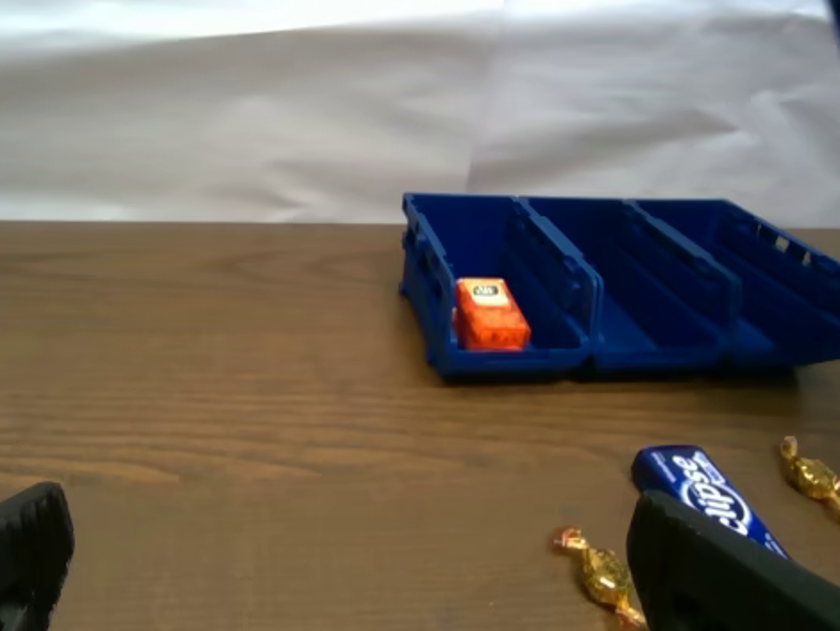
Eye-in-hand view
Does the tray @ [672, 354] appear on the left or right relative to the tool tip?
right
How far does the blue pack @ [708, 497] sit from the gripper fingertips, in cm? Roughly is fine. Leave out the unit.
28
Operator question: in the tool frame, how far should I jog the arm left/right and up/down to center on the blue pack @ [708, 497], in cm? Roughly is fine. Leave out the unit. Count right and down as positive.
(18, 14)
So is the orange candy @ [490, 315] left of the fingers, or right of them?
right
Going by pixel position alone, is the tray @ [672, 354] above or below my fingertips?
Above
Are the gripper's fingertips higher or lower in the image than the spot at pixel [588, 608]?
Higher
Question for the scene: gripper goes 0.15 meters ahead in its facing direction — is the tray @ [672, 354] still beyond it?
Yep
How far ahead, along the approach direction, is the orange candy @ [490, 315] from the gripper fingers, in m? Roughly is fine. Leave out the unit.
0.29
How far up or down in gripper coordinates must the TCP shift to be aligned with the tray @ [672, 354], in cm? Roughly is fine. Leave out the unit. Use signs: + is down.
13
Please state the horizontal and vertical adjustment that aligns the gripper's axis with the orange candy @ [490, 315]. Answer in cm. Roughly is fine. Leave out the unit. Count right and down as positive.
(9, 11)
